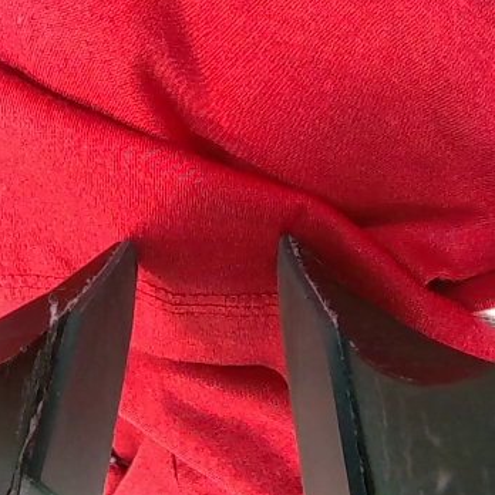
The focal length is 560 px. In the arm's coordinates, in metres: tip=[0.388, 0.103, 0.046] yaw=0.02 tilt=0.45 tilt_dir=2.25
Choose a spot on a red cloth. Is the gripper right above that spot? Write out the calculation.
Red cloth: at (389, 49)
Where the gripper would land: (206, 250)
Offset right in the image ≈ 0.040 m
Offset up in the image ≈ 0.054 m
Image right, in the arm's axes = (cos(yaw), sin(yaw)) = (cos(0.02), sin(0.02)) = (1.000, 0.020)
Image up, in the arm's axes = (-sin(yaw), cos(yaw)) = (-0.020, 1.000)
Move = offset right × image right + offset up × image up = 0.040 × (1.000, 0.020) + 0.054 × (-0.020, 1.000) = (0.039, 0.055) m
New position = tip + move = (0.388, 0.103) + (0.039, 0.055) = (0.427, 0.158) m
Length of the move = √(0.039² + 0.055²) = 0.067 m
Lined up (within 0.02 m)? 0.067 ≥ 0.02, so no
